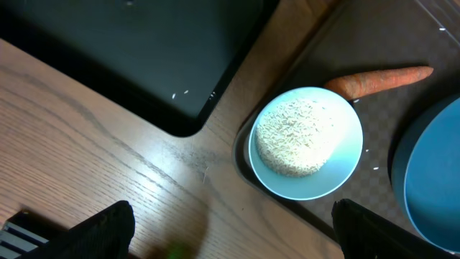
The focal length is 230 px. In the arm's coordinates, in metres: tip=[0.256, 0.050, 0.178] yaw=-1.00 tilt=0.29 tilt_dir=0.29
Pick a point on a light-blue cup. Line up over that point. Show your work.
Light-blue cup: at (305, 188)
Spot straight below the gripper: (217, 130)
Error right in the image ~ 0.100 m
Error up in the image ~ -0.059 m
Image right, in the arm's axes = (cos(yaw), sin(yaw)) = (cos(-1.00), sin(-1.00)) = (0.540, -0.841)
Image up, in the arm's axes = (-sin(yaw), cos(yaw)) = (0.841, 0.540)
Move = error right * image right + error up * image up = 0.100 * (0.540, -0.841) + (-0.059) * (0.841, 0.540) = (0.004, -0.116) m
New position = tip + move = (0.256, 0.050) + (0.004, -0.116) = (0.260, -0.066) m
Length of the move = sqrt(0.004**2 + (-0.116)**2) = 0.116 m
Lined up before the move (within 0.02 m)? 0.116 >= 0.02, so no
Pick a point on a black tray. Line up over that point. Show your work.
Black tray: at (146, 50)
Spot straight below the gripper: (217, 130)
Error right in the image ~ -0.079 m
Error up in the image ~ 0.090 m
Image right, in the arm's axes = (cos(yaw), sin(yaw)) = (cos(-1.00), sin(-1.00)) = (0.540, -0.841)
Image up, in the arm's axes = (-sin(yaw), cos(yaw)) = (0.841, 0.540)
Move = error right * image right + error up * image up = -0.079 * (0.540, -0.841) + 0.090 * (0.841, 0.540) = (0.033, 0.115) m
New position = tip + move = (0.256, 0.050) + (0.033, 0.115) = (0.289, 0.165) m
Length of the move = sqrt(0.033**2 + 0.115**2) = 0.120 m
Lined up before the move (within 0.02 m)? 0.120 >= 0.02, so no
